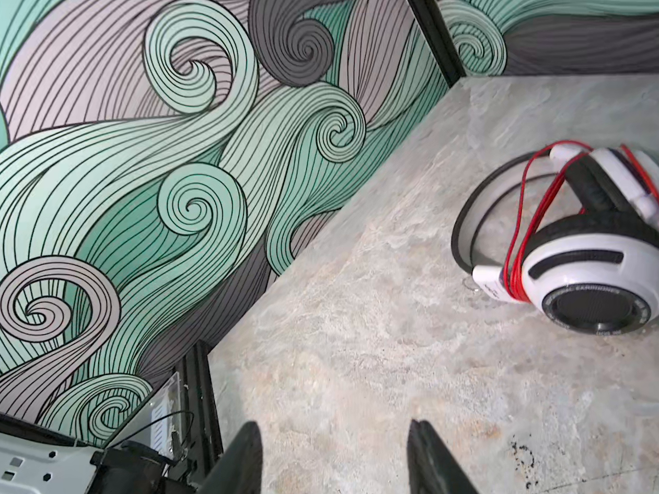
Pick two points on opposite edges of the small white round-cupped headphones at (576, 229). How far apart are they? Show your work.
Actual size: about 14.3 cm
Edges: (557, 324), (593, 149)
Apparent size = sqrt((593 - 557)^2 + (324 - 149)^2) = 179 px
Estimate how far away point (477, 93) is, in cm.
63.2
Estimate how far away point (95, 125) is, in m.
0.535
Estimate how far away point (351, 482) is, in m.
0.357
